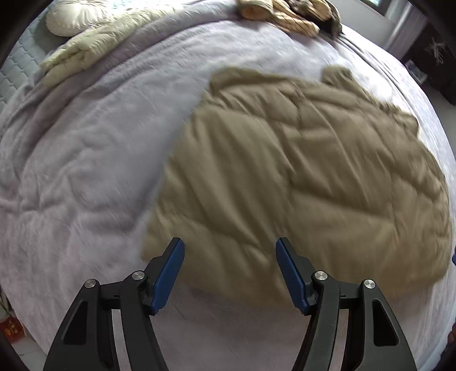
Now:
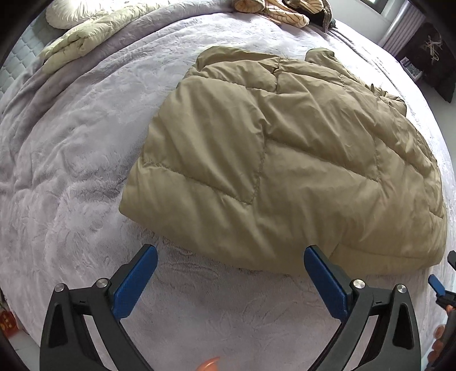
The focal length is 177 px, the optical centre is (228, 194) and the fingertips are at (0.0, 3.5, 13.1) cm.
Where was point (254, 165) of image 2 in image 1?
[279, 217]
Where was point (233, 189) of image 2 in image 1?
[258, 241]
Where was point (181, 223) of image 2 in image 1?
[206, 273]
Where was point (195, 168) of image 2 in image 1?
[220, 222]
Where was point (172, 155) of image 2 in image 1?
[194, 205]
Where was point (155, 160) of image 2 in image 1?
[175, 209]
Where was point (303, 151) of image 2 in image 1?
[326, 200]
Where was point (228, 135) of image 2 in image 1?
[252, 183]
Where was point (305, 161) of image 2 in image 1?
[327, 212]
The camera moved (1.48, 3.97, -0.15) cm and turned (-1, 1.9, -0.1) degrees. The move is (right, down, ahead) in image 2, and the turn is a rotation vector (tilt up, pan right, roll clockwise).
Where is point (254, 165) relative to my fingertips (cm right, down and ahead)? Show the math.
Match in image 1: (279, 217)
Lens distortion: small
Corrected for the turn = (279, 217) rotated by (1, -1.9, 0.1) degrees = (273, 214)
Parallax in y = 214 − 165 = 49 px
Pixels from centre = 214 − 194 = 20 px
Depth = (focal length × move down − pixels from centre × move ahead) / parallax = (177 × 3.97 − 20 × (-0.15)) / 49 = (702.69 − (-3)) / 49 = 705.69 / 49 = 14.4 cm
Right of the camera = (x − centre x) × depth / focal length = (254 − 228) × 14.4 / 177 = 2.1 cm
Down from the camera = (y − centre y) × depth / focal length = (165 − 194) × 14.4 / 177 = -2.4 cm
From the fingertips = (right, down, depth) − fingertips = (2.1, -2.4, 14.4) − (0.0, 3.5, 13.1) = (2.1, -5.9, 1.3) cm
Between the fingers? no
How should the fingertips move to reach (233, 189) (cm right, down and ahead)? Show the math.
Match in image 1: (258, 241)
Lens distortion: small
Corrected for the turn = (258, 241) rotated by (1, -1.9, 0.1) degrees = (252, 238)
Parallax in y = 238 − 189 = 49 px
Pixels from centre = 238 − 194 = 44 px
Depth = (focal length × move down − pixels from centre × move ahead) / parallax = (177 × 3.97 − 44 × (-0.15)) / 49 = (702.69 − (-6.6)) / 49 = 709.29 / 49 = 14.5 cm
Right of the camera = (x − centre x) × depth / focal length = (233 − 228) × 14.5 / 177 = 0.4 cm
Down from the camera = (y − centre y) × depth / focal length = (189 − 194) × 14.5 / 177 = -0.4 cm
From the fingertips = (right, down, depth) − fingertips = (0.4, -0.4, 14.5) − (0.0, 3.5, 13.1) = (0.4, -3.9, 1.4) cm
Between the fingers? no
